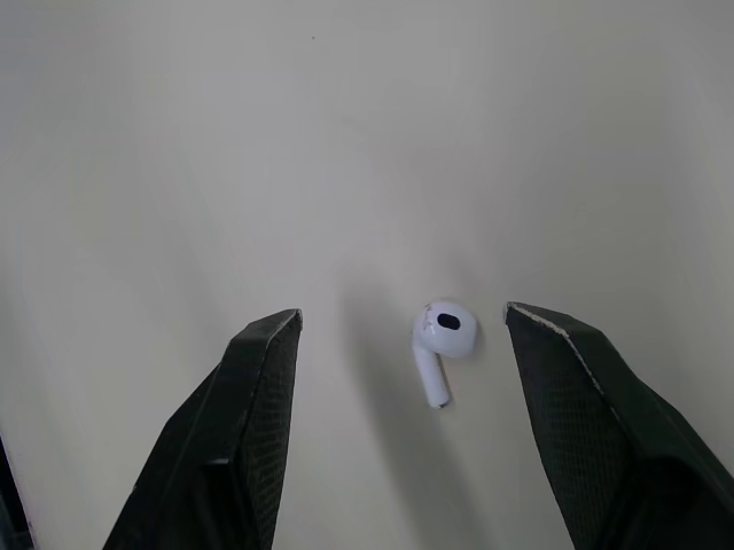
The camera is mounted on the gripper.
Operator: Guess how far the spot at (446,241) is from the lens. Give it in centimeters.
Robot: approximately 13 cm
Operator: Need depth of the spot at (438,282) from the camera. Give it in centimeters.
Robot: approximately 13 cm
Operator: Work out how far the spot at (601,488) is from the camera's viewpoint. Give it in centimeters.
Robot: approximately 6 cm
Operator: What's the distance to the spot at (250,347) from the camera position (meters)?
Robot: approximately 0.07 m
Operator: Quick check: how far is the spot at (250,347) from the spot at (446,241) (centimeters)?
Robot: approximately 8 cm
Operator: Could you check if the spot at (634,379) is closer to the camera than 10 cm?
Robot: yes
